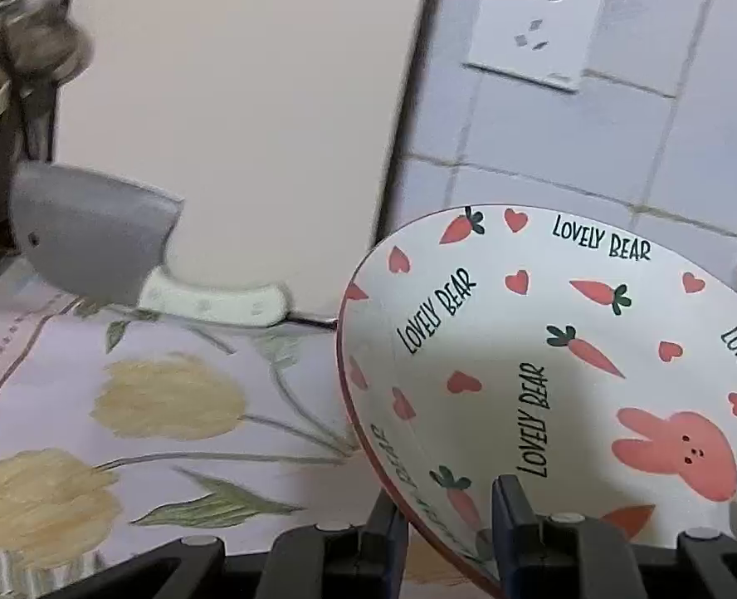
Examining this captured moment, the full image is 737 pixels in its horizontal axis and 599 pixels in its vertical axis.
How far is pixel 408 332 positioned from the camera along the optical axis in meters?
0.204

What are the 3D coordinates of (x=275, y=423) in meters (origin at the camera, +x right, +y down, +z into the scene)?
(-0.058, 0.076, 0.377)

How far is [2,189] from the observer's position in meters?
0.468

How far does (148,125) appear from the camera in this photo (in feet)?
1.410

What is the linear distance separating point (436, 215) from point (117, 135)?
1.024 feet

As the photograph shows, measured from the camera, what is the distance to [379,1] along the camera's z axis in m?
0.384

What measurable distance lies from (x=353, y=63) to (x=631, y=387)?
0.952ft

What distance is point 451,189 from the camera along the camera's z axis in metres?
0.480

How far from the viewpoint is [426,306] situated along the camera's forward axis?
0.706 ft

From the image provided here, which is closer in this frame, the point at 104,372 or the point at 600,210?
the point at 104,372

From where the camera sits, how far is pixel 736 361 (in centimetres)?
22.3

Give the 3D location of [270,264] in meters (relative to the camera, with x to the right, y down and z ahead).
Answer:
(-0.073, -0.026, 0.458)

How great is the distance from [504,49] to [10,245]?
44.8cm

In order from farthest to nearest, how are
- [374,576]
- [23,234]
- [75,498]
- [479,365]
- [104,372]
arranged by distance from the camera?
[23,234], [104,372], [75,498], [479,365], [374,576]

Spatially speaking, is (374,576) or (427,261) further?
(427,261)

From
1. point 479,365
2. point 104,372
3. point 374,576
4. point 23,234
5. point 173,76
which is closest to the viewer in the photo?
point 374,576

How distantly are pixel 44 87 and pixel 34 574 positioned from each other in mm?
355

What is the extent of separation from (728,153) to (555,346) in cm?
32.8

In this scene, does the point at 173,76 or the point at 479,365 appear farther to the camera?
the point at 173,76

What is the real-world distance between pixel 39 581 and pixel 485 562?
236mm

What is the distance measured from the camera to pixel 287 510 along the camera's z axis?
32.0cm

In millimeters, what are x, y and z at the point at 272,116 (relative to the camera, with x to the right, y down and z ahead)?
(-69, -128, 420)

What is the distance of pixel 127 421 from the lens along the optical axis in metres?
0.354
